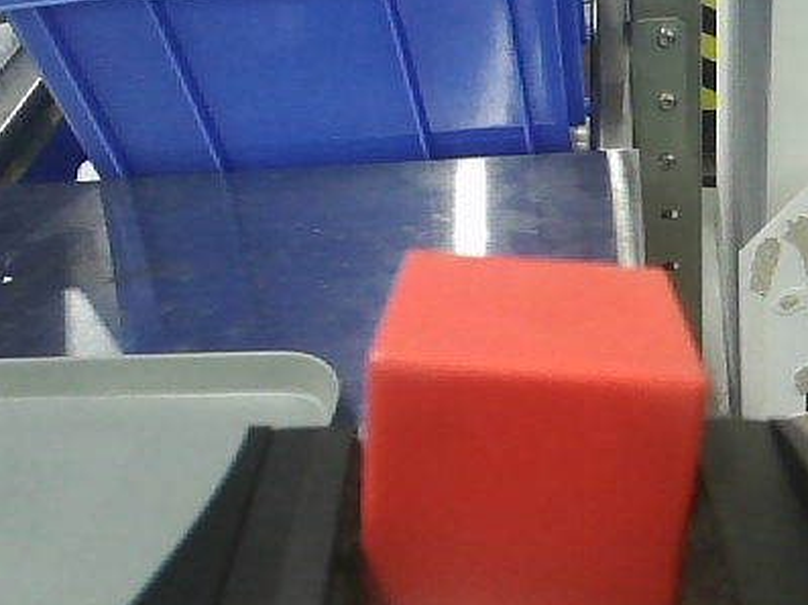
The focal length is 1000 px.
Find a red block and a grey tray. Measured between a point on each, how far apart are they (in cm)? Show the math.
Red block: pixel (534, 426), depth ≈ 9.7 cm
Grey tray: pixel (37, 485), depth ≈ 40.6 cm
Difference across the image ≈ 21.2 cm
Depth difference = 40.6 − 9.7 = 30.9 cm
Straight-line distance = √(difference across the image² + depth difference²) = √(21.2² + 30.9²) = 37.5 cm
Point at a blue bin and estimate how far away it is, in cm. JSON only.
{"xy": [408, 23], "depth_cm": 56.6}
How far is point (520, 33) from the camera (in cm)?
56.9
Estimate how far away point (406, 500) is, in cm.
10.1
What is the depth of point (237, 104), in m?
0.61
